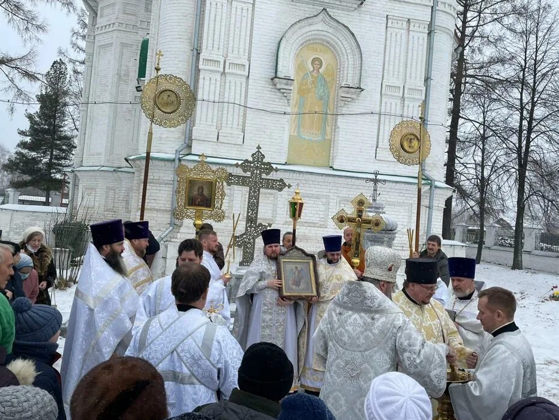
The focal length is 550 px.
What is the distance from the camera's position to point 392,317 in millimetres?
3399

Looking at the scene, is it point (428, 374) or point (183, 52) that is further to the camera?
point (183, 52)

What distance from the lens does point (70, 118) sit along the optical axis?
1268 inches

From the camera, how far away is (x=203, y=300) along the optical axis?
317 centimetres

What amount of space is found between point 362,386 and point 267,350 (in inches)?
52.0

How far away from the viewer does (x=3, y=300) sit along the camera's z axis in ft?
8.75

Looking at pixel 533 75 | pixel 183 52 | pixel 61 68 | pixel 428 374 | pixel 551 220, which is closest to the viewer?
pixel 428 374

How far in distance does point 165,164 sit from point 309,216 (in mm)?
4122

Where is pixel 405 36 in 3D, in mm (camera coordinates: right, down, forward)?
(3619, -4978, 15645)

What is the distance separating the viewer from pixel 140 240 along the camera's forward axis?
213 inches

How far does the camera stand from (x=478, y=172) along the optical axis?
22681mm

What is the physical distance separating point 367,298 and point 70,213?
539 inches

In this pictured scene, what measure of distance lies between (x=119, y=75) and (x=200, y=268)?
16.6 m

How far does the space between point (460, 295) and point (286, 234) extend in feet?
14.7

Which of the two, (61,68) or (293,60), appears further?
(61,68)

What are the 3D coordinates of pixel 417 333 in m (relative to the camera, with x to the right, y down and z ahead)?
(0.84, 0.75, 3.34)

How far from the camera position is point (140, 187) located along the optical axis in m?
15.0

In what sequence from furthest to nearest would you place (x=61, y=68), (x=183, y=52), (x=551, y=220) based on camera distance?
1. (x=61, y=68)
2. (x=551, y=220)
3. (x=183, y=52)

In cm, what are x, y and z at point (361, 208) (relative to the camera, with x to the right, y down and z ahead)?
(107, -2, 717)

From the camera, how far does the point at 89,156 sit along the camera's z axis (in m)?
18.6

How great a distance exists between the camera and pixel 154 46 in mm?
15586

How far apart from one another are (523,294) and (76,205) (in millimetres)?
14243

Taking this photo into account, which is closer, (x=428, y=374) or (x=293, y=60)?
(x=428, y=374)
